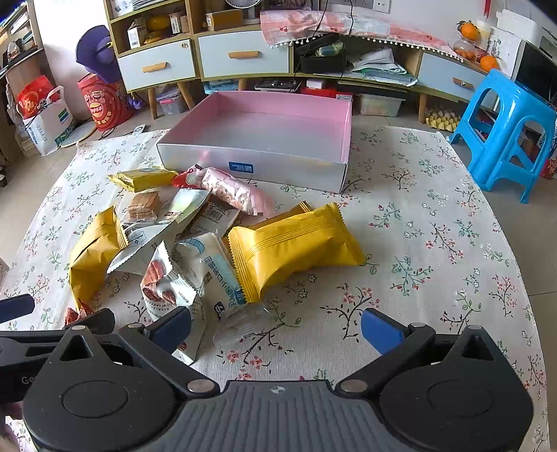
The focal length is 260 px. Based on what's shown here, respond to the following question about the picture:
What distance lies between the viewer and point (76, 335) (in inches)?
2.48

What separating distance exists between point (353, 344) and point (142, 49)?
1.260m

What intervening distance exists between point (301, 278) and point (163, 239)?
133 millimetres

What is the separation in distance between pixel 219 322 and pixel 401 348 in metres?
0.173

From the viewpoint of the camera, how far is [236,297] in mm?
209

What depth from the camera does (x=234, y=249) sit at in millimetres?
233

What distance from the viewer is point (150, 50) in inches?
32.78

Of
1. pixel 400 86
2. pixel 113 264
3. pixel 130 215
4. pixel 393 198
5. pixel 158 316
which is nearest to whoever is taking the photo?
pixel 158 316

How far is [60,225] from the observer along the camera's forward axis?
1.013 ft

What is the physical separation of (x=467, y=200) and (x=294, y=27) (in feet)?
2.941

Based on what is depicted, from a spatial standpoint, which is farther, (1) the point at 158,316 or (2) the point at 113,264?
(2) the point at 113,264

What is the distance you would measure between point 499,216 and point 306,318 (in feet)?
3.119

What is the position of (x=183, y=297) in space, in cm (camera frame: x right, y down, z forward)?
(-6.7, 5.0, 17.0)

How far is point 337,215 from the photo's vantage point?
0.848ft

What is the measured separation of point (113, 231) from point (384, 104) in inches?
47.43

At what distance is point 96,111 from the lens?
107.7 centimetres

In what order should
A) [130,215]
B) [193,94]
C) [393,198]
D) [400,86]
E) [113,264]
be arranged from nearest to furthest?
[113,264] → [130,215] → [393,198] → [400,86] → [193,94]

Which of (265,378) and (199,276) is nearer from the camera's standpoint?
(265,378)

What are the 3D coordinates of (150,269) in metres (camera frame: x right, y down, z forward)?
(-0.105, 0.034, 0.195)

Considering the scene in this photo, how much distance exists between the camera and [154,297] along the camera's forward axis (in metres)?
0.181

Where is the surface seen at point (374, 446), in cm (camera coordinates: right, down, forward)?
(1.8, 4.0, 3.2)

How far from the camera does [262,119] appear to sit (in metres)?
0.438

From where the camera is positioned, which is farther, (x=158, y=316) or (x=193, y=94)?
(x=193, y=94)
